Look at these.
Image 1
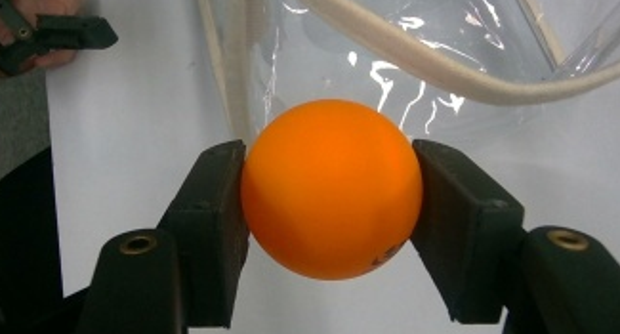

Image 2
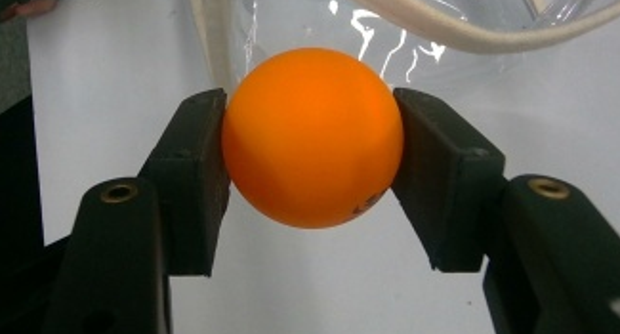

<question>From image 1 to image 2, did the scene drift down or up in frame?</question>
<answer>up</answer>
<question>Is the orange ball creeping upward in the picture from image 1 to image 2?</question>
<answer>yes</answer>
